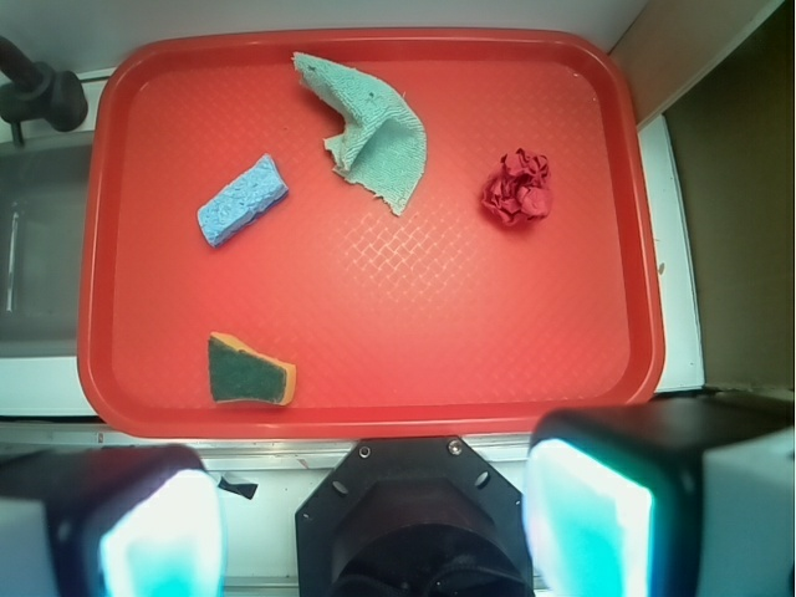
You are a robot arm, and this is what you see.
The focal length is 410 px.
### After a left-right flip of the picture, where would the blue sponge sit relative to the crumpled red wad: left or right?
right

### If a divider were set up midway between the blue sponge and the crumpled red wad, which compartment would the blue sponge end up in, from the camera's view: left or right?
left

